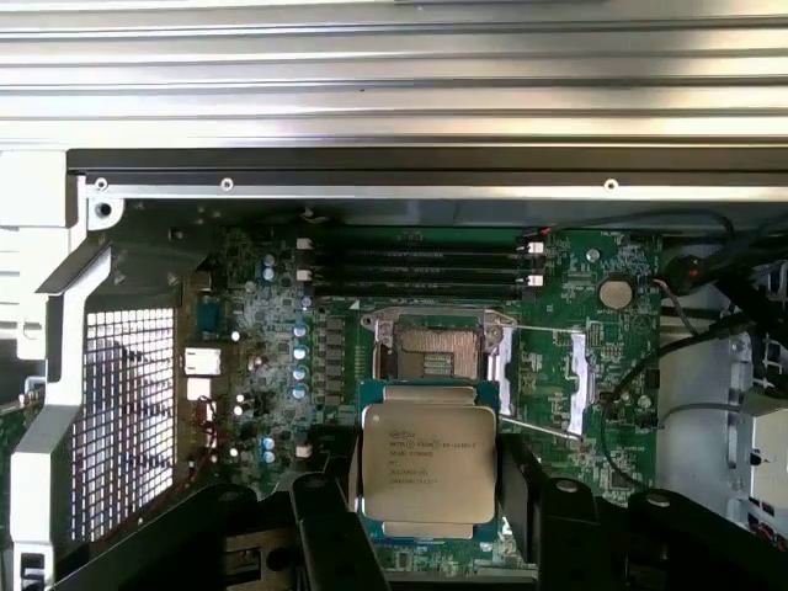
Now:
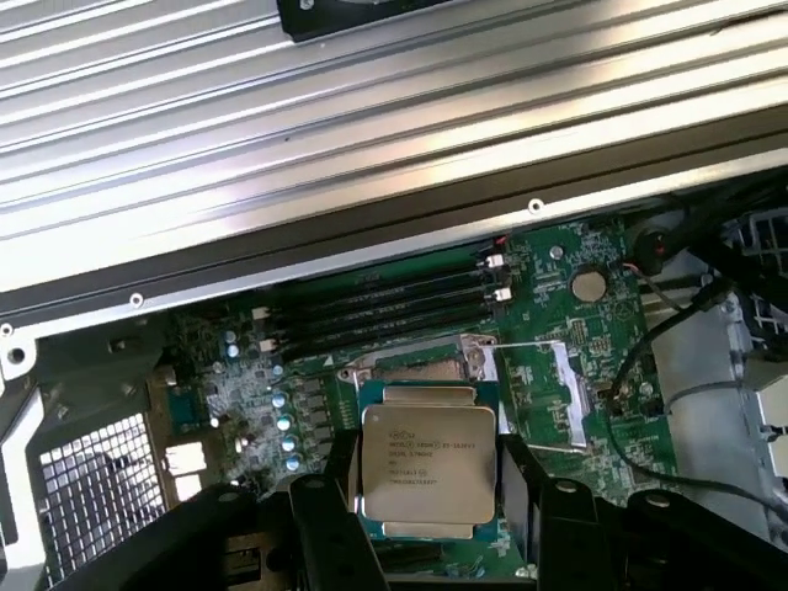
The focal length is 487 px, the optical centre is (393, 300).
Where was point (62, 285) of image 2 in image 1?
[161, 155]
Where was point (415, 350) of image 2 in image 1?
[439, 314]
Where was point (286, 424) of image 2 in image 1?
[301, 354]
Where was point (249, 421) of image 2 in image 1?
[266, 344]
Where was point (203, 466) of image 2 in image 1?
[217, 372]
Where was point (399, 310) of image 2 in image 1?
[433, 274]
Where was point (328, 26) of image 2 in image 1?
out of view
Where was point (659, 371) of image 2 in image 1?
[660, 388]
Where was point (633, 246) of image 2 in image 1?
[666, 267]
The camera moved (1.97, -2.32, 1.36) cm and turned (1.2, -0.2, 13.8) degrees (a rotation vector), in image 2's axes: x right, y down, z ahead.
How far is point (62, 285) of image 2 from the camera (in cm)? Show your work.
Match in image 1: (161, 155)
Lens distortion: small
Without the rotation = (161, 155) rotated by (-1.2, 0.2, -13.8) degrees = (138, 225)
Disparity in x = 138 - 62 = 76 px
Pixels from centre = 138 - 393 = -255 px
Depth = (focal length * move right - pixels from centre * move ahead) / disparity = (487 * 1.97 - (-255) * 1.36) / 76 = (959.39 - (-346.8)) / 76 = 1306.19 / 76 = 17.2 cm
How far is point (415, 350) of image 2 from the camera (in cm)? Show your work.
Match in image 1: (439, 314)
Lens distortion: small
Without the rotation = (439, 314) rotated by (-1.2, 0.2, -13.8) degrees = (444, 313)
Disparity in y = 313 - 350 = -37 px
Pixels from centre = 313 - 300 = 13 px
Depth = (focal length * move down - pixels from centre * move ahead) / disparity = (487 * (-2.32) - 13 * 1.36) / (-37) = (-1129.84 - 17.68) / (-37) = -1147.52 / (-37) = 31.0 cm
